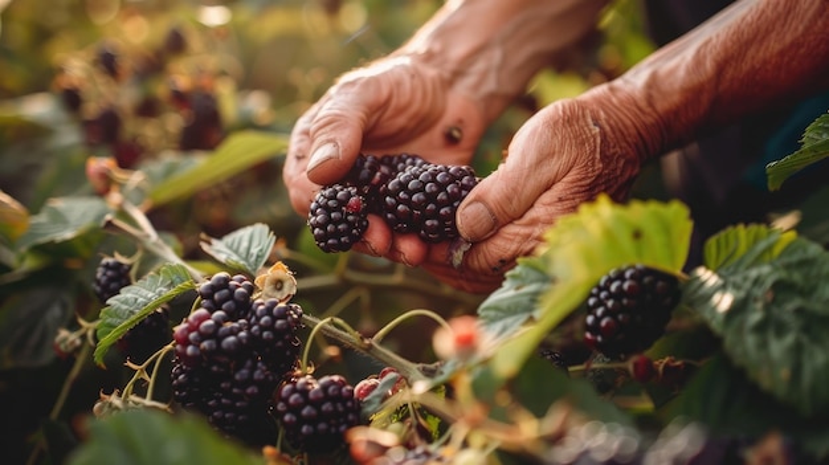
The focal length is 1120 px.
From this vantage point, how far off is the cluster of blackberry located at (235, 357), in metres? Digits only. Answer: 0.348
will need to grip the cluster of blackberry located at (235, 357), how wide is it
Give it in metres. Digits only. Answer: 0.039
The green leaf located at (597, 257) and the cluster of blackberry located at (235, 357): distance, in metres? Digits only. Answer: 0.118
